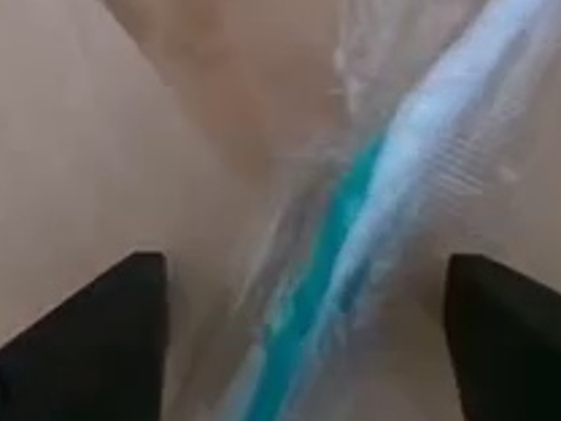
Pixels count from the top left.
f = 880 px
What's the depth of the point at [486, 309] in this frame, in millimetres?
95 millimetres
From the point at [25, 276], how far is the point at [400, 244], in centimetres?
4.6 centimetres
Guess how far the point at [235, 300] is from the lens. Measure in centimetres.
10.8 centimetres
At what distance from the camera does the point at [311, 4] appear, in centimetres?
10.7 centimetres
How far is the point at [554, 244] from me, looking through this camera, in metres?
0.111 metres
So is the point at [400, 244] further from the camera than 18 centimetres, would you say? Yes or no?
no
